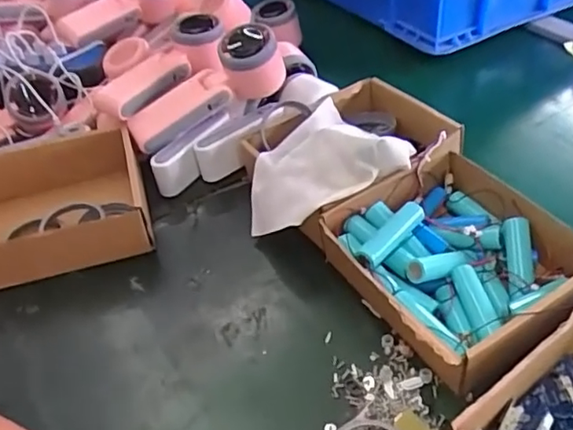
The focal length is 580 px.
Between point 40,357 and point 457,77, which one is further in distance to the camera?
point 457,77

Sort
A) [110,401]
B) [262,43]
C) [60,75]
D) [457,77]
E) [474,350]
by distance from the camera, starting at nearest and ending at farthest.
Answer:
[474,350]
[110,401]
[262,43]
[60,75]
[457,77]

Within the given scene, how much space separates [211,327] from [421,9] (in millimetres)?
494

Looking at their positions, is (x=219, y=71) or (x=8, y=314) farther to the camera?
(x=219, y=71)

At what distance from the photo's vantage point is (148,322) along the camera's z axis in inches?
18.19

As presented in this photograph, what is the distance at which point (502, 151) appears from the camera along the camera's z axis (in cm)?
64.8

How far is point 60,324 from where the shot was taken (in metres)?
0.468

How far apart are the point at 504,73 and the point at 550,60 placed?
69 millimetres

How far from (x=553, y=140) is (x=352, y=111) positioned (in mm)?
216

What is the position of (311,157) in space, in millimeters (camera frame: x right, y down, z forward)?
(22, -50, 510)

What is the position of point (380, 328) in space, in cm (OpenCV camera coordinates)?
(7.2, 8.7, 44.4)

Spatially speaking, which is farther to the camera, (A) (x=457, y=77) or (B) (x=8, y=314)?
(A) (x=457, y=77)

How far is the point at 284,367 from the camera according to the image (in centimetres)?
42.7

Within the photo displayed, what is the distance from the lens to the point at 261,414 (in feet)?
1.309

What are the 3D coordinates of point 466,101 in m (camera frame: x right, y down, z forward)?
(0.242, -0.153, 0.776)

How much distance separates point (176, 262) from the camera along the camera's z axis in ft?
1.700

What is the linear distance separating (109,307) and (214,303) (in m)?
0.088

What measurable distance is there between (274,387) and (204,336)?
0.071 m

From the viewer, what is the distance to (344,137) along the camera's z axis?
0.497 meters

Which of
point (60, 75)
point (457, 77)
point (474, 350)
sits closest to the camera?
point (474, 350)

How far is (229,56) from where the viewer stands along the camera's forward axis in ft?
1.855

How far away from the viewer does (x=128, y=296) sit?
1.608ft

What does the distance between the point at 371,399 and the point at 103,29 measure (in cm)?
57.3
